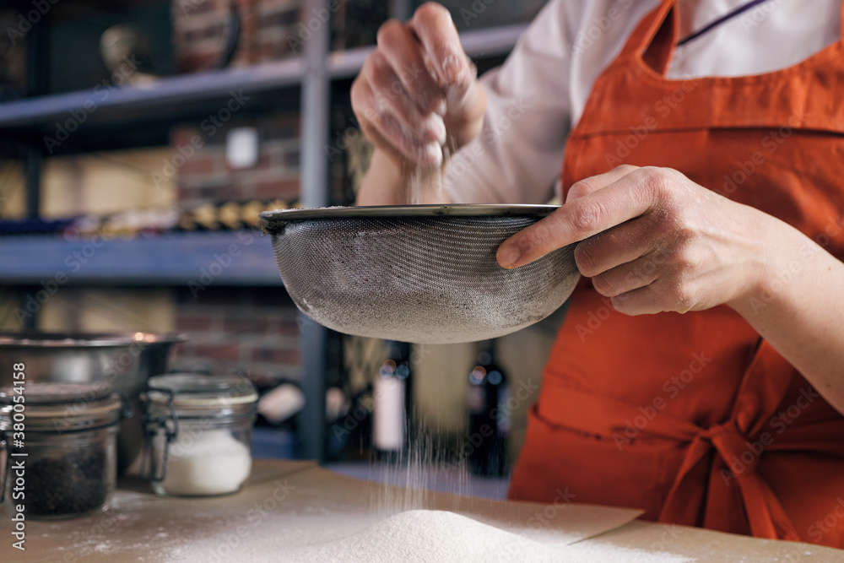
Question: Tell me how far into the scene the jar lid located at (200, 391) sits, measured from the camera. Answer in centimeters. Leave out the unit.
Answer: 87.9

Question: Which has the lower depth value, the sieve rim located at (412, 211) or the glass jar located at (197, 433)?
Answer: sieve rim

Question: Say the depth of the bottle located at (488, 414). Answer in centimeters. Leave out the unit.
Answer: 152.3

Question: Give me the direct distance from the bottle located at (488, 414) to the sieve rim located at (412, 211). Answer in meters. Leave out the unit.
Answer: 0.889

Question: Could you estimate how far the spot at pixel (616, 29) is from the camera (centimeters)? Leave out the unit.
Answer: 98.6

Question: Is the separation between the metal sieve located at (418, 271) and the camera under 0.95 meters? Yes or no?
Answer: Yes

